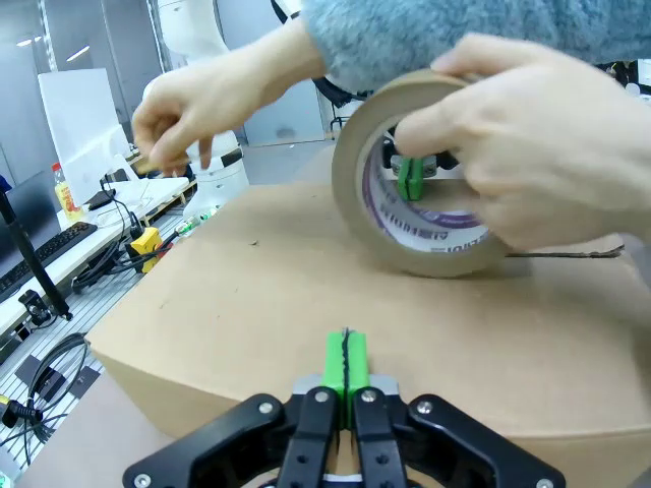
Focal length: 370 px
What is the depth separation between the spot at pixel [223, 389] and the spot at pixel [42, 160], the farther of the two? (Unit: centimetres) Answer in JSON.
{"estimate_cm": 184}

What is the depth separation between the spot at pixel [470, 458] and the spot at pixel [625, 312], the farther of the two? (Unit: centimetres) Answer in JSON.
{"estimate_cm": 7}

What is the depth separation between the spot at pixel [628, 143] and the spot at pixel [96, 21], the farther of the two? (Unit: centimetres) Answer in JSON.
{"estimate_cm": 204}

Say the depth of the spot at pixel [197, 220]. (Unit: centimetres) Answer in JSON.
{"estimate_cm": 78}

